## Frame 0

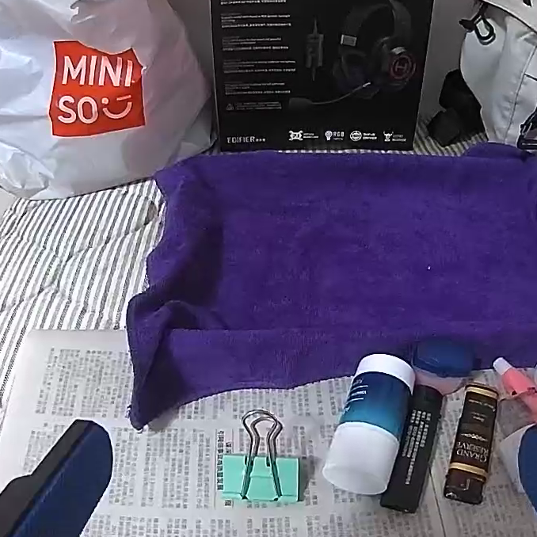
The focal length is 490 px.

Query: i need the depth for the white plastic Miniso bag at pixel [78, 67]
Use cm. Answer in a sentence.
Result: As far as I can tell, the white plastic Miniso bag at pixel [78, 67] is 34.0 centimetres from the camera.
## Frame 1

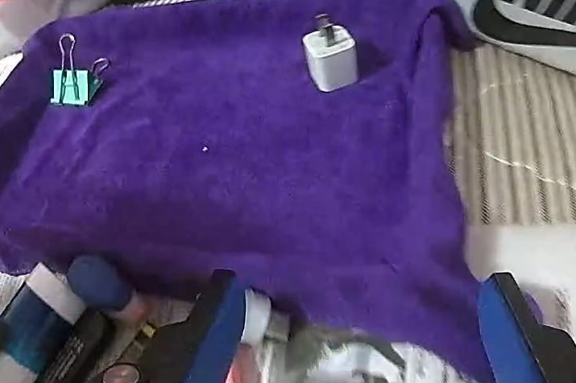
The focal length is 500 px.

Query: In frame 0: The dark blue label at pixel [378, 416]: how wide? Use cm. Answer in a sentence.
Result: The width across the dark blue label at pixel [378, 416] works out to 3.4 centimetres.
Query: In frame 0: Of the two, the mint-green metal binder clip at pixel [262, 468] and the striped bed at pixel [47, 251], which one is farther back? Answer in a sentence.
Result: Of the mint-green metal binder clip at pixel [262, 468] and the striped bed at pixel [47, 251], the more distant from the viewpoint is the striped bed.
